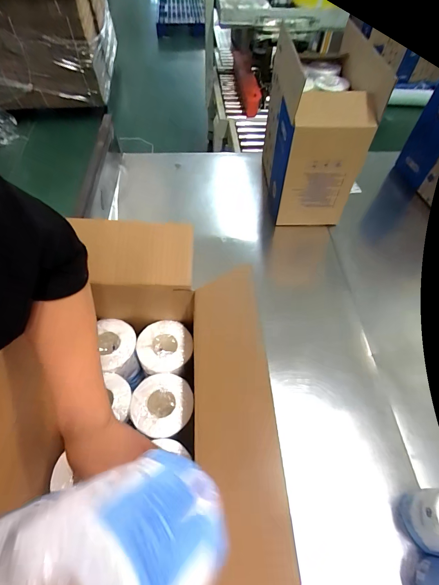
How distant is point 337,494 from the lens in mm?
657

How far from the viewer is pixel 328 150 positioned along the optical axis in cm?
80.9

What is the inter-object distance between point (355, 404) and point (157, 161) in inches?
43.05

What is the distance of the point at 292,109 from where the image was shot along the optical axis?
2.664 ft

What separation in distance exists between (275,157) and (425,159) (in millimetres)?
590

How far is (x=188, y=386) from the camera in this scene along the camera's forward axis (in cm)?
49.2

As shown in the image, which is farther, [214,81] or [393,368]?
[214,81]

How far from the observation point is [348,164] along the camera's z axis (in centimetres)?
84.6

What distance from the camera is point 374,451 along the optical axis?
2.170 feet

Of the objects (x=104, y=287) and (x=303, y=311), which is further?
(x=303, y=311)

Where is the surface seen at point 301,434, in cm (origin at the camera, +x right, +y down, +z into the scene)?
(19.3, 33.2, 71.4)

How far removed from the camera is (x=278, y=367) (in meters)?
0.760

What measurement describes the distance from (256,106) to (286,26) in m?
0.589

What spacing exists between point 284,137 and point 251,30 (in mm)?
1436

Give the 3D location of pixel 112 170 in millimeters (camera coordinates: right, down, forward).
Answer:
(-447, -506, 1267)

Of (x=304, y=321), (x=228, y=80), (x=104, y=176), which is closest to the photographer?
(x=304, y=321)

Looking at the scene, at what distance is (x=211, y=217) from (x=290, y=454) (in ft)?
2.696

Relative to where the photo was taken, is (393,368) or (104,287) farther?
(393,368)

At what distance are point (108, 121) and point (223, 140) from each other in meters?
1.275

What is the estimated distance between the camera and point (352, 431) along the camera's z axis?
27.01 inches

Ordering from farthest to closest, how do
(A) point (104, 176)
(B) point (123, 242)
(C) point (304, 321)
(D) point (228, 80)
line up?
(D) point (228, 80), (A) point (104, 176), (C) point (304, 321), (B) point (123, 242)

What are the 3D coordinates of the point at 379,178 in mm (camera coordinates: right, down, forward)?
(683, -488, 1300)

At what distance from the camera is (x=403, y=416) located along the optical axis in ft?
2.211
